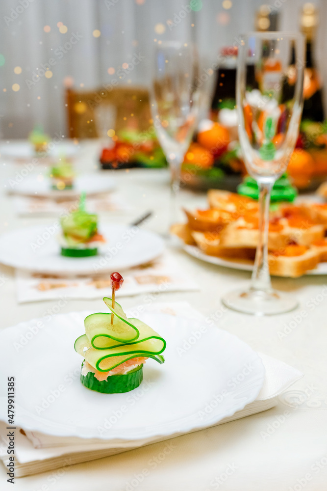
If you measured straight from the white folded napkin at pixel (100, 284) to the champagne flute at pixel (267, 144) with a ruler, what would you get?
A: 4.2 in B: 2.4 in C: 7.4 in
C: 7.4 in
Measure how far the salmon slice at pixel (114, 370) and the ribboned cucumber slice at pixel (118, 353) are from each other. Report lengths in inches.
0.4 in
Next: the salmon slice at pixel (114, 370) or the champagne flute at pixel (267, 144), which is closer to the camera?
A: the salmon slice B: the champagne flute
A: the salmon slice
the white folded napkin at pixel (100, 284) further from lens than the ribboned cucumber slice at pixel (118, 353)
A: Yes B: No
A: Yes
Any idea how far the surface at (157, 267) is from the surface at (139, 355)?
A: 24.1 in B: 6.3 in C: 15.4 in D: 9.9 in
D: 9.9 in
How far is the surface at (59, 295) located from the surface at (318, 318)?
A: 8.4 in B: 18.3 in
A: 8.4 in
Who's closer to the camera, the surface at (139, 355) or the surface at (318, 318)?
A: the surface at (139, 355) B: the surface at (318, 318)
A: the surface at (139, 355)
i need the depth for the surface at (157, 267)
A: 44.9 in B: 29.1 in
B: 29.1 in
